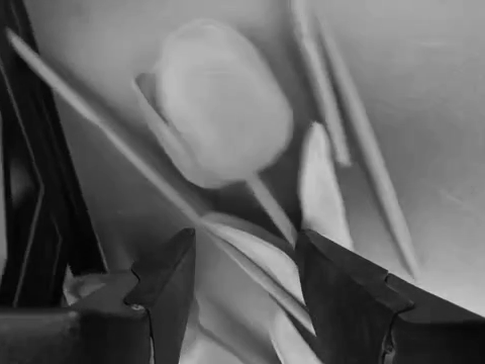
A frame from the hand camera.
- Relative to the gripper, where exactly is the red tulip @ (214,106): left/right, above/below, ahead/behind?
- Left 0.008 metres / up 0.044 metres / forward 0.001 metres.
